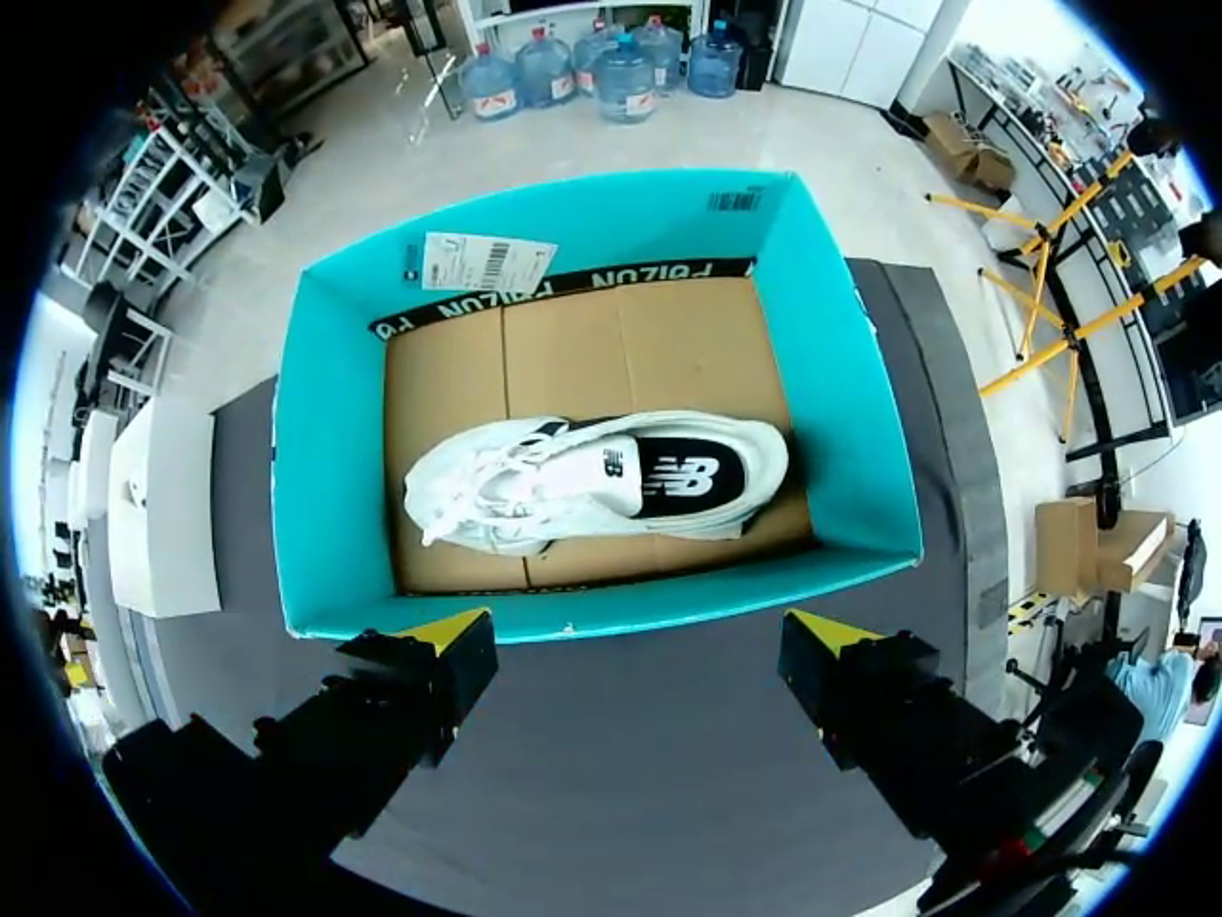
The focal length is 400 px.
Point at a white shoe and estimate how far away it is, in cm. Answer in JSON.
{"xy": [581, 482], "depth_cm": 25.0}
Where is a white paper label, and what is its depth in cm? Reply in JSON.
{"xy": [478, 260], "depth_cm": 28.0}
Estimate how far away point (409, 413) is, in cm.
34.7
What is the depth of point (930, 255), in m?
1.29
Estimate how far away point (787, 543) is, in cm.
32.7
